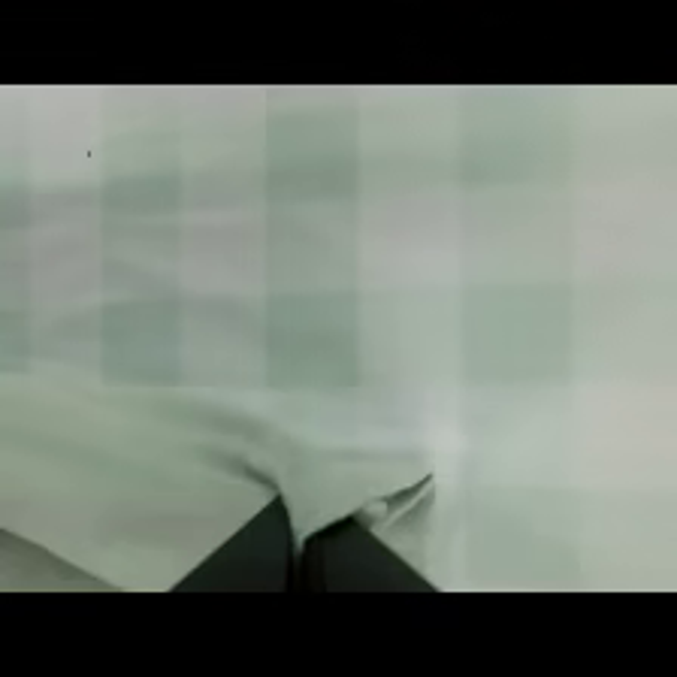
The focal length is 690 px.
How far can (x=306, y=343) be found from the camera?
0.286m

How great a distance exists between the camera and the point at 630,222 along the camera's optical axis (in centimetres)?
25.2

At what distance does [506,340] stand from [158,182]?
0.166 m

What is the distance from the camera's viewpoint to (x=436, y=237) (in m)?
0.272

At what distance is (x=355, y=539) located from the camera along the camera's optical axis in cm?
15.8

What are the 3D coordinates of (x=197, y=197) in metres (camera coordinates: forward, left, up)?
(0.304, 0.042, 0.079)

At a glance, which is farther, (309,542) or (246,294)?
(246,294)

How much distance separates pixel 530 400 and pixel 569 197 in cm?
7.7

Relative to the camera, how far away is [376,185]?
0.281 metres

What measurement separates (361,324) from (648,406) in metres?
0.109

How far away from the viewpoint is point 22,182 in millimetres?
332

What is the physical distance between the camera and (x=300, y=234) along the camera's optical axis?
0.289 metres

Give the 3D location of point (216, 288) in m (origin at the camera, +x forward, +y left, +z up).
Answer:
(0.300, 0.034, 0.038)

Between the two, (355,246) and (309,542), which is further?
(355,246)

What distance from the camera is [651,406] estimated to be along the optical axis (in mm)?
247

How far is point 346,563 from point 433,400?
13.6cm

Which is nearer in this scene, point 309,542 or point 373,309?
point 309,542

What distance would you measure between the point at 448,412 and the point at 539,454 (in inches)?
1.43

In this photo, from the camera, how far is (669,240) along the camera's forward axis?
248 millimetres

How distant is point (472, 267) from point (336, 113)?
0.284ft

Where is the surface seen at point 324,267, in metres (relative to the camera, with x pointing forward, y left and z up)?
(0.286, -0.013, 0.045)
